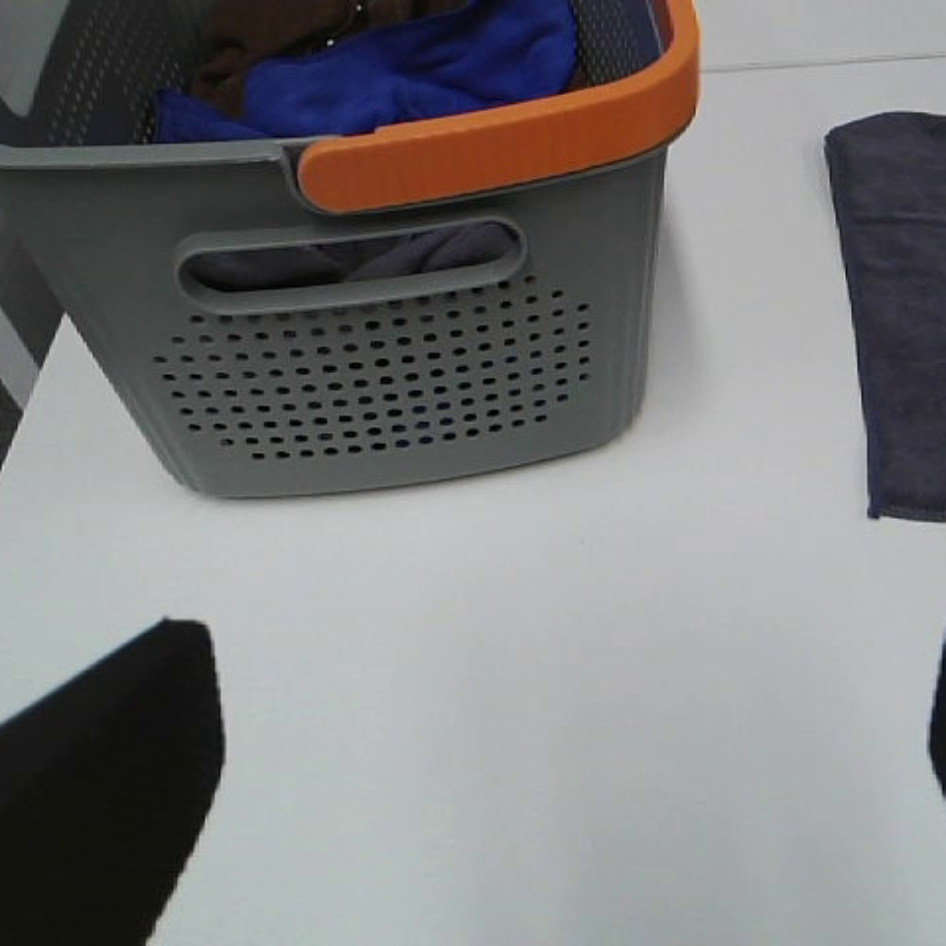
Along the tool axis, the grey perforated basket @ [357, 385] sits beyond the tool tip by 10.9 inches.
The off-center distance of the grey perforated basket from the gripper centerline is 3.3 inches to the left.
